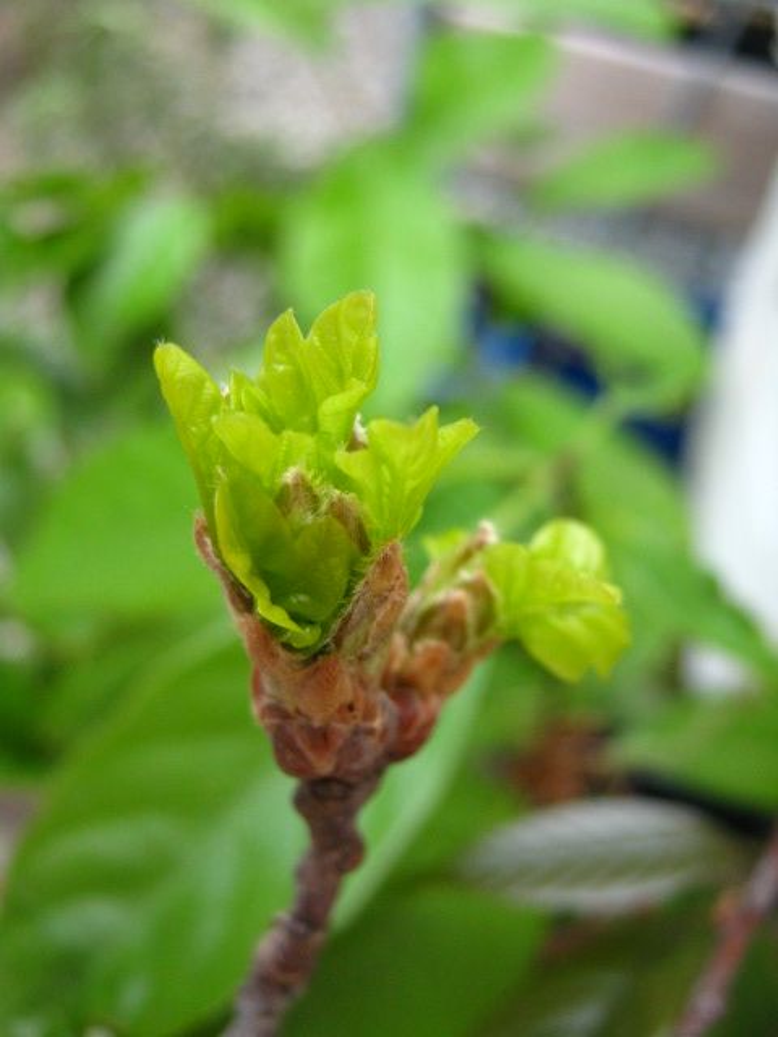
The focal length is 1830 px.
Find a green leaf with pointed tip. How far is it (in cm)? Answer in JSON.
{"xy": [192, 415], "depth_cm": 8.2}
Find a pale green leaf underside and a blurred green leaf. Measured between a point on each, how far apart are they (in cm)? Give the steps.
Pale green leaf underside: pixel (558, 600), depth ≈ 9.5 cm
Blurred green leaf: pixel (602, 856), depth ≈ 16.9 cm
Gap across the image ≈ 2.9 cm
Depth gap = 16.9 - 9.5 = 7.4 cm
Straight-line distance = √(gap across the image² + depth gap²) = √(2.9² + 7.4²) = 7.9 cm
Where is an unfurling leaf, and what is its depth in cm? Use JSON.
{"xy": [305, 467], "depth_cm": 8.1}
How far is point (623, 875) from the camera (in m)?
0.17
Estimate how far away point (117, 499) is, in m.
0.20
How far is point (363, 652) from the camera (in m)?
0.09
